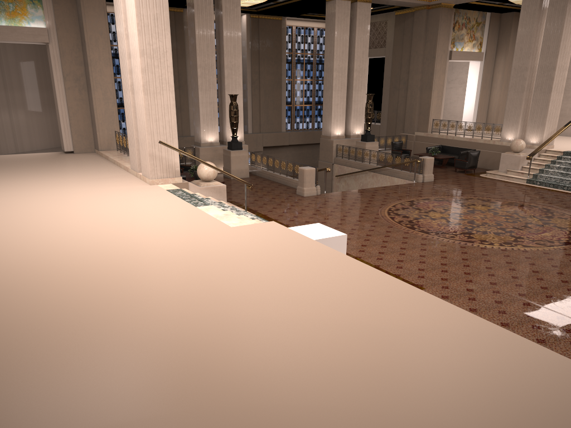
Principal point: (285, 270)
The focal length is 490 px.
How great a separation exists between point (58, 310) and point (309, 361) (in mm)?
2627

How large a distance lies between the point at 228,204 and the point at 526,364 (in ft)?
28.2

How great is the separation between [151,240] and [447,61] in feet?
66.9

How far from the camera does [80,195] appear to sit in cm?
991

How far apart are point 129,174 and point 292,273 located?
801 cm

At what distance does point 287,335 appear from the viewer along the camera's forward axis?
14.5 feet

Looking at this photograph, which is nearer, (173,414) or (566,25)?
(173,414)

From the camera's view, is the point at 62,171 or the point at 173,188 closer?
the point at 173,188

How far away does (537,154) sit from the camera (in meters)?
17.7

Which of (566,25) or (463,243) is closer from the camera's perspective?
(463,243)

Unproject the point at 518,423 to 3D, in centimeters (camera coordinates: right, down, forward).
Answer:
(156, 103, 328)

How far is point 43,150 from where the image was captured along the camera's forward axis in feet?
71.1

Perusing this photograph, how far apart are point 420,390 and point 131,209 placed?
264 inches

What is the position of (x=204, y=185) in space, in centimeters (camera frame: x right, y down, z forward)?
(-192, -201, 1170)

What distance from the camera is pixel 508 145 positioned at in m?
18.8

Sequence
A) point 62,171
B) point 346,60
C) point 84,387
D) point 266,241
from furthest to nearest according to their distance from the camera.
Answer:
point 346,60, point 62,171, point 266,241, point 84,387

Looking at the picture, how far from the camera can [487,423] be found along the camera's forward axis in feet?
10.8

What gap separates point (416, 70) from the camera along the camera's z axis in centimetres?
2219

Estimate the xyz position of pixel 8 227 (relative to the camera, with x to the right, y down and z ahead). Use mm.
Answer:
(-4340, -669, 7686)

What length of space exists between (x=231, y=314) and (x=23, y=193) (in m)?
7.41

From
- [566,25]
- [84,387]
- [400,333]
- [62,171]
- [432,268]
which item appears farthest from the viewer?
[566,25]

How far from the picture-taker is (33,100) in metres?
21.2

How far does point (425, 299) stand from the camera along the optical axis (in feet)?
17.0
